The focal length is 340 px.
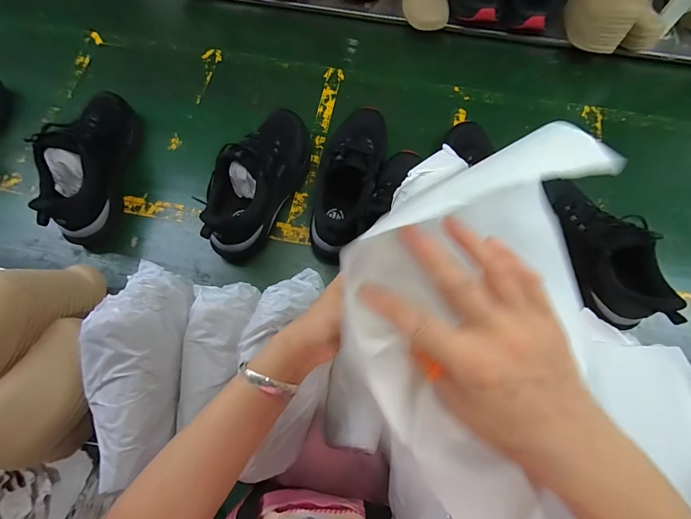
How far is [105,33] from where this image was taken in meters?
0.82

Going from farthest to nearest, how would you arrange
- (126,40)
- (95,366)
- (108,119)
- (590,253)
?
(126,40), (108,119), (590,253), (95,366)

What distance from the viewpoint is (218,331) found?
18.68 inches

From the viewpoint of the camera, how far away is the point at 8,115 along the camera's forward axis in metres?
0.74

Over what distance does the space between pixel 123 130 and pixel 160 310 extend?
45.3 centimetres

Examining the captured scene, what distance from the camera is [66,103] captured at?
2.457 ft

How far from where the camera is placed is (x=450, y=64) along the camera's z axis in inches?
32.93

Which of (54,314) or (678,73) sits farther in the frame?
(678,73)

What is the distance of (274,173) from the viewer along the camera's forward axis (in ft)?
1.97

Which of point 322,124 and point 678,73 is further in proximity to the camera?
point 678,73

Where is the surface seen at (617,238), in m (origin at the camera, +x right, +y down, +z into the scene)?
(0.419, -0.033, 0.522)

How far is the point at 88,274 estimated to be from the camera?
0.54m

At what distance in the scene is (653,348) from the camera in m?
0.57

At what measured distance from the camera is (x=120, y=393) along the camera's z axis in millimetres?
396

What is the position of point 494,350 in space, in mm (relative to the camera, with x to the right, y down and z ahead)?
(84, 52, 192)

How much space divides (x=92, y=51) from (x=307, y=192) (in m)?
0.63

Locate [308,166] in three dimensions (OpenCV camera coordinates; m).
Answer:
(-0.077, -0.193, 0.702)

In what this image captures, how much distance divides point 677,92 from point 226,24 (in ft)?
3.94

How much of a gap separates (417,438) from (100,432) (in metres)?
0.38

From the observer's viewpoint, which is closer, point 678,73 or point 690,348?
point 690,348

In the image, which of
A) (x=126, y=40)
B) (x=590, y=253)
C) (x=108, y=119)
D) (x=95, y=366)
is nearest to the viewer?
(x=95, y=366)

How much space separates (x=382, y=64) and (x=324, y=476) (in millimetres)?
881

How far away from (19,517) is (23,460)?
188 millimetres
